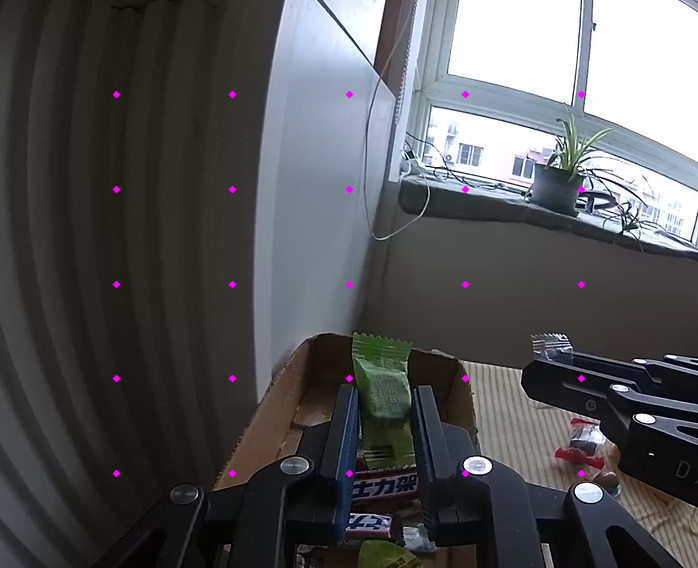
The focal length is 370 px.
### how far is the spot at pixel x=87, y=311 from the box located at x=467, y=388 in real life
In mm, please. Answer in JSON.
{"answer_mm": 335}

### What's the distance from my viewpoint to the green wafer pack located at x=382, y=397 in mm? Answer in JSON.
{"answer_mm": 114}

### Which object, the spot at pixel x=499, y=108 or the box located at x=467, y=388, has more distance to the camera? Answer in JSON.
{"answer": "spot at pixel x=499, y=108"}

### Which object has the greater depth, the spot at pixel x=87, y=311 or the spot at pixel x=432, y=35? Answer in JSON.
{"answer": "spot at pixel x=432, y=35"}

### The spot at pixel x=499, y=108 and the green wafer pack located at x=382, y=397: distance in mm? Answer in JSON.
{"answer_mm": 1587}

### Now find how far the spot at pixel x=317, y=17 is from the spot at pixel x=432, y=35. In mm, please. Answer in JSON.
{"answer_mm": 1395}

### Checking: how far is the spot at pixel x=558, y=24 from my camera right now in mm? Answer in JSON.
{"answer_mm": 1132}

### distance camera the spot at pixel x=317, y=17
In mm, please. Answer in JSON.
{"answer_mm": 235}

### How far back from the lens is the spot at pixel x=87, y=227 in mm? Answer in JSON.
{"answer_mm": 220}

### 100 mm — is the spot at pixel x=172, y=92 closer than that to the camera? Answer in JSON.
{"answer": false}

